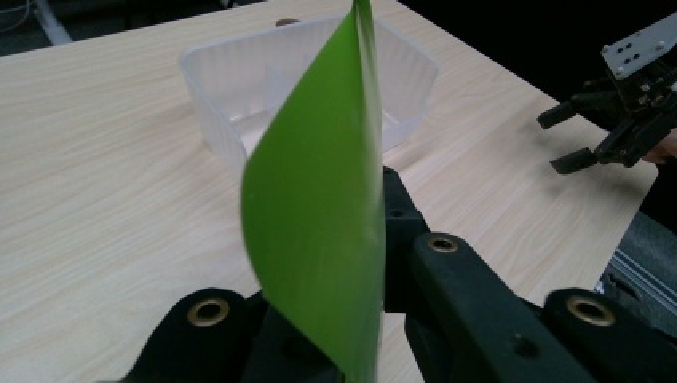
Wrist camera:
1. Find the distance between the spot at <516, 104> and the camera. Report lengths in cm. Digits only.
51.4
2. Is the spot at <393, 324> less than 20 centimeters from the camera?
No.
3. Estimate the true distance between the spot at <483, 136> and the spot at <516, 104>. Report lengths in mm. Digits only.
114
